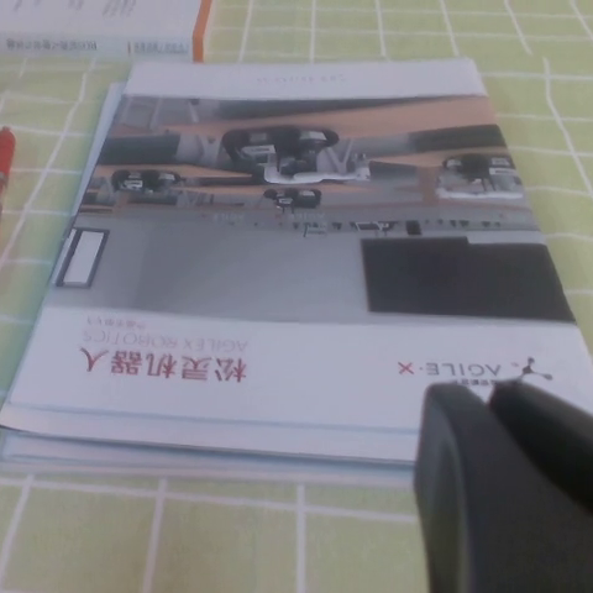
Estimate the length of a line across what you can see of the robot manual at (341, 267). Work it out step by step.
Actual span ≈ 21.5 cm
Opposite edges: (53, 270), (554, 266)
Apparent span = √((554 − 53)² + (270 − 266)²) = 501 px
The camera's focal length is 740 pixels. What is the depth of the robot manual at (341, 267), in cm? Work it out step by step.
Depth = focal length × actual span / apparent span = 740 × 21.5 / 501 = 31.8 cm
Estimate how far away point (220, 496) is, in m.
0.255
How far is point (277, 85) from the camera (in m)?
0.451
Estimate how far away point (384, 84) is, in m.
0.445
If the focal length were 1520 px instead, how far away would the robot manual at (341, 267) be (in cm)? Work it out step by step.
Depth = focal length × actual span / apparent span = 1520 × 21.5 / 501 = 65.2 cm
